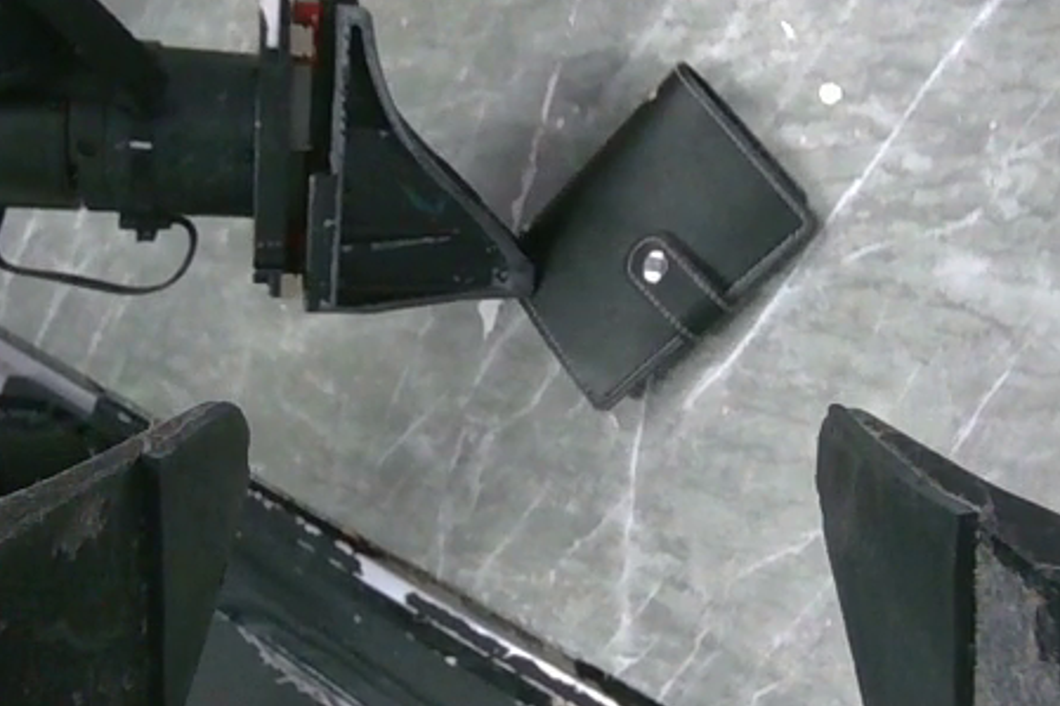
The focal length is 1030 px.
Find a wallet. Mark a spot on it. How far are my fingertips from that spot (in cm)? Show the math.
Where the fingertips would meet: at (529, 428), depth: about 14.9 cm
Wallet: at (678, 220), depth: about 36.5 cm
Ahead = object depth - fingertip depth = 36.5 - 14.9 = 21.6 cm
Right of the fingertips: about 4.5 cm
Down from the fingertips: about -4.7 cm
Distance = sqrt(ahead^2 + right^2 + down^2) = sqrt(21.6^2 + 4.5^2 + (-4.7)^2) = 22.6 cm
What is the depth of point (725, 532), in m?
0.358
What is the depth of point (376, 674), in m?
0.439
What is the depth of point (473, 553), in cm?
41.7
